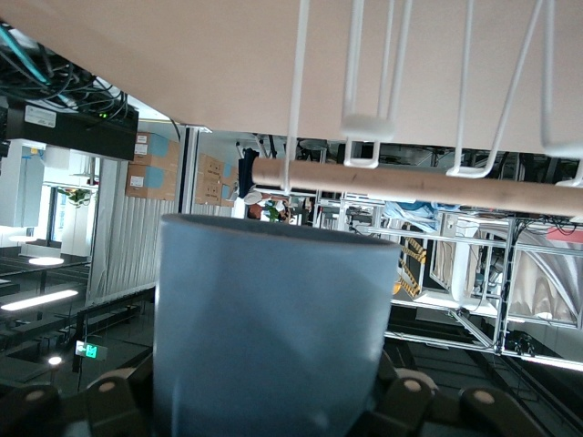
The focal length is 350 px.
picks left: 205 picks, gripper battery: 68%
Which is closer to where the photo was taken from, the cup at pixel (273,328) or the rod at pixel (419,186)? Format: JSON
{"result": "cup"}
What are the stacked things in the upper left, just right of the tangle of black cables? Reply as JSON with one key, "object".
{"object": "cardboard boxes"}
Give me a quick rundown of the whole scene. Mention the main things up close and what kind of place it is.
The view looks upside down, with a cup close to the camera and dark gripper parts along the bottom edge. A wooden-looking rod runs across the right side near some white wire hooks on a flat panel. Behind is a cluttered indoor workspace with metal framing, cables and ceiling lights.
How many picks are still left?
There are 205 picks left.
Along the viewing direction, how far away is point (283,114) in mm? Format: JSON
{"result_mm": 689}
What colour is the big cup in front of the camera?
The cup is a greyish blue.
